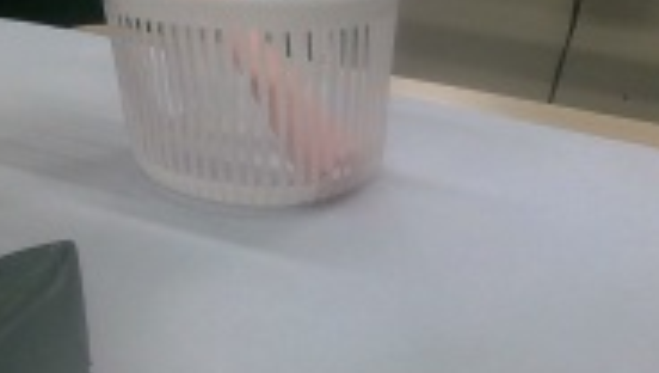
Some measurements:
[INFO] greater camera distance (the spot at pixel 12,367, the spot at pixel 571,267): the spot at pixel 571,267
[INFO] shallower of the spot at pixel 327,353 and the spot at pixel 238,91: the spot at pixel 327,353
[INFO] the spot at pixel 342,145 distance from lens: 35 cm
[INFO] camera range to the spot at pixel 442,342: 26 cm
[INFO] camera range to the spot at pixel 510,206: 35 cm
[INFO] dist the spot at pixel 571,267 to the spot at pixel 342,145: 11 cm
